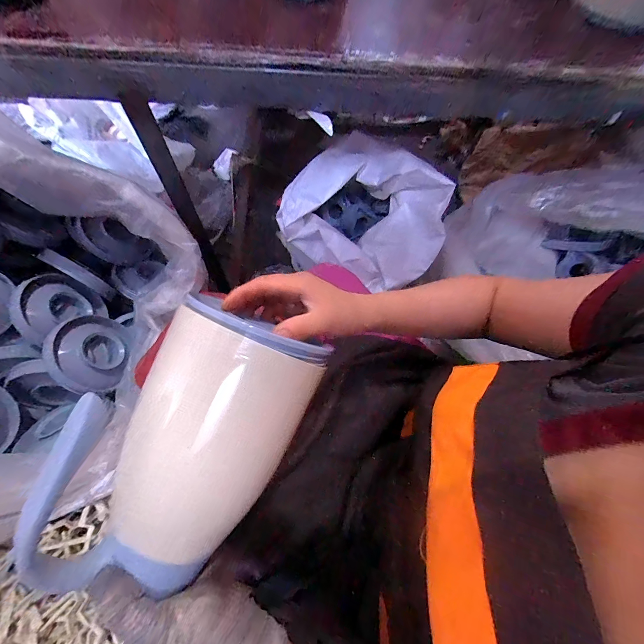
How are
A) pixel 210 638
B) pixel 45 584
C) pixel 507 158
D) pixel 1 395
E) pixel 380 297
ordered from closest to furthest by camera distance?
1. pixel 45 584
2. pixel 210 638
3. pixel 380 297
4. pixel 1 395
5. pixel 507 158

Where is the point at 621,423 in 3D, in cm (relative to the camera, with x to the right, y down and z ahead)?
(19.2, 6.5, 19.4)

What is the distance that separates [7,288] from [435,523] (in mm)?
704

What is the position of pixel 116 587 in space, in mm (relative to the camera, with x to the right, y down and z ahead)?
(-147, 190, 217)

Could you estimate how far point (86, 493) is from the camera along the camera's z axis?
428 mm

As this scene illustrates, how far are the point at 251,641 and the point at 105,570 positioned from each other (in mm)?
129

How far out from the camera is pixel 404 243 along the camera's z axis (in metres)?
0.689

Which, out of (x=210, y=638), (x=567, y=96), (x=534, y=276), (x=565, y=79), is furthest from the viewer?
(x=534, y=276)

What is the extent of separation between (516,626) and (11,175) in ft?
2.243

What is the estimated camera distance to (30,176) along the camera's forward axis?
414 millimetres

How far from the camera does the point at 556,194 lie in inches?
25.32

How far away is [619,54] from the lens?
49.5 centimetres

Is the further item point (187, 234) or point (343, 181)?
point (343, 181)

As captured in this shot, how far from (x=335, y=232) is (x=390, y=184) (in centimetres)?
15.3

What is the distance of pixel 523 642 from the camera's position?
16.3 cm

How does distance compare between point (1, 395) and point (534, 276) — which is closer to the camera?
point (1, 395)

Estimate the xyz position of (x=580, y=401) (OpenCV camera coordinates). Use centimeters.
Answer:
(18.7, 5.7, 21.9)

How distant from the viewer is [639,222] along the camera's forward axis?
0.581 meters

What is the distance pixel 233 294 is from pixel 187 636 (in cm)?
26.2

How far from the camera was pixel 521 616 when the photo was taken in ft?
0.561

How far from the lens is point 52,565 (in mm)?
203

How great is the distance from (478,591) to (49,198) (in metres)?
0.657
